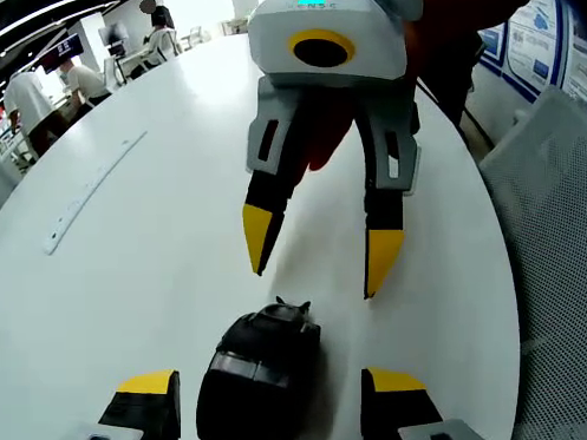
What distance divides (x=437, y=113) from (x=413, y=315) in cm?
37.5

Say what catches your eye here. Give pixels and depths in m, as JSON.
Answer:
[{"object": "black tape measure", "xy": [260, 383], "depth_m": 0.074}]

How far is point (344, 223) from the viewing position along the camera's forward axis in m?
0.22

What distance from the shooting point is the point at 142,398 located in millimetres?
59

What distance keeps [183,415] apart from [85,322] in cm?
14.7

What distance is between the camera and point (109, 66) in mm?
2067

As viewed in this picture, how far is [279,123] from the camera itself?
15.0cm

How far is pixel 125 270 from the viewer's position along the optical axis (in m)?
0.21

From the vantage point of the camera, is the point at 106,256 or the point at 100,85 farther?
the point at 100,85

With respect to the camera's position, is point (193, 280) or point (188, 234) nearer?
point (193, 280)

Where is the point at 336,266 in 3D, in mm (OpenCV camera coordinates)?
(34, 36, 195)

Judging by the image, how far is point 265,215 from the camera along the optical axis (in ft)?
0.54

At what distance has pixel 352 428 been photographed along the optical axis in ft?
0.38

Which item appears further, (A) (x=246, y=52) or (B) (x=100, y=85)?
(B) (x=100, y=85)

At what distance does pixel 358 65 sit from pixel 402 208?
0.08 metres

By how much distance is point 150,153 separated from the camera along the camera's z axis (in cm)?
35.2

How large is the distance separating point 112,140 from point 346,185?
0.52 metres

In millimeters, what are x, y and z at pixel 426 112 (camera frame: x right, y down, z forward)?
(235, -196, 370)
